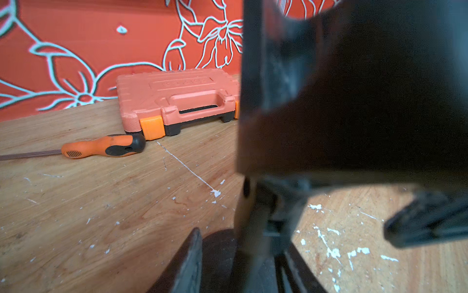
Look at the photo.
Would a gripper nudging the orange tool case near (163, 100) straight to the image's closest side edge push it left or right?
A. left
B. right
A
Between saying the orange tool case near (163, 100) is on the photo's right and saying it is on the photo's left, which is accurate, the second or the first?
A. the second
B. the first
A
